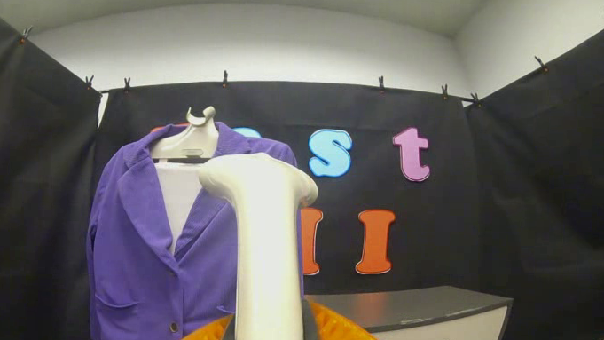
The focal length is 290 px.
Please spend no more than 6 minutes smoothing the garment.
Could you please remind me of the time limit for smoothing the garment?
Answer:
6 minutes
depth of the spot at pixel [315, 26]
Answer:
220.9 cm
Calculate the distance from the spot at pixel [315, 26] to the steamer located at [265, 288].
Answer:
256.8 cm
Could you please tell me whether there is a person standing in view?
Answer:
No, there isn't.
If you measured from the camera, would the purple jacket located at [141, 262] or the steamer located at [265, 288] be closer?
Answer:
The steamer
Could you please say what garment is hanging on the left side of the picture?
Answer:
A purple jacket
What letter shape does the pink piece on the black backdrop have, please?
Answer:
A lowercase t
